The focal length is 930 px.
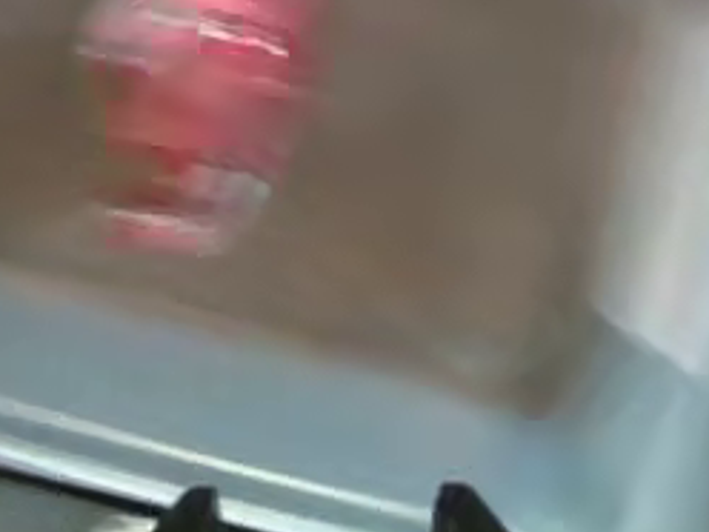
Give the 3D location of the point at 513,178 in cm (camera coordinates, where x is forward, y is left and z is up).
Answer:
(29.1, -4.9, 2.8)

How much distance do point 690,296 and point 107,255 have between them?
18.5cm

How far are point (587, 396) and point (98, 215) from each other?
0.550 ft

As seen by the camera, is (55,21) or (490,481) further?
(55,21)

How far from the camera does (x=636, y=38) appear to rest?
28.3cm

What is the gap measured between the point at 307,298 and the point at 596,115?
4.23 inches

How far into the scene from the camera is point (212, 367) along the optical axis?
27.7 cm

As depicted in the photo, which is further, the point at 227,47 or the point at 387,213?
the point at 387,213

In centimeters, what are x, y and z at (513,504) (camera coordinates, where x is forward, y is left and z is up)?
(23.1, -3.8, -5.8)

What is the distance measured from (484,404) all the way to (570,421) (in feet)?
0.09

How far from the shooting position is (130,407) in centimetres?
23.6

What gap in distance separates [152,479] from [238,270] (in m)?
0.10

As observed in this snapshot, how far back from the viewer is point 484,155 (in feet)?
0.95

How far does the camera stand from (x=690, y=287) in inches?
7.98

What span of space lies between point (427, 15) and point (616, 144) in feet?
0.23

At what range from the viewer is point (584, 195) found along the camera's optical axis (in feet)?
0.95

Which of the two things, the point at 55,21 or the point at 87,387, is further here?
the point at 55,21

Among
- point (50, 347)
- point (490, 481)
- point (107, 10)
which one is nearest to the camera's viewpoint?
point (490, 481)

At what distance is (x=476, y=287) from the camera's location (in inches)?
11.70

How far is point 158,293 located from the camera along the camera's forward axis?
306 mm

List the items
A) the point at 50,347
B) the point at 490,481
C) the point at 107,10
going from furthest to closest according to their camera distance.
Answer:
the point at 107,10 > the point at 50,347 > the point at 490,481

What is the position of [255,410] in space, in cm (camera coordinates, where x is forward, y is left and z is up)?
(25.2, 2.7, -3.8)

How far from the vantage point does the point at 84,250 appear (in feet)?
1.00
